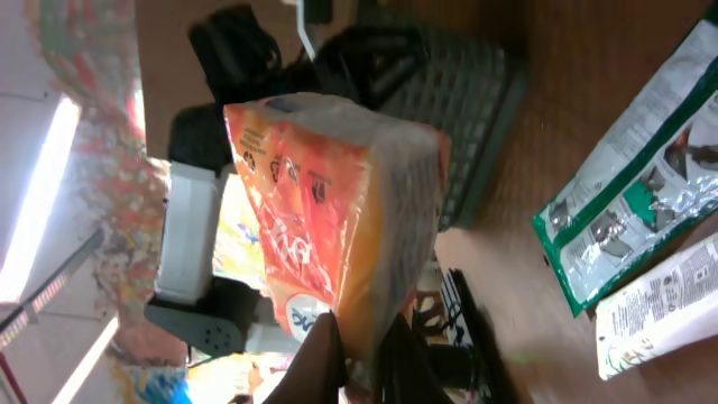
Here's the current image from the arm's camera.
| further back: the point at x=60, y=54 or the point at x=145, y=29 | The point at x=60, y=54 |
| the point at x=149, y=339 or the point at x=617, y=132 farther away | The point at x=149, y=339 |
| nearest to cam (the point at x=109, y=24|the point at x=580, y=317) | The point at x=580, y=317 |
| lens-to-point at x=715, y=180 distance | 26.8 cm |
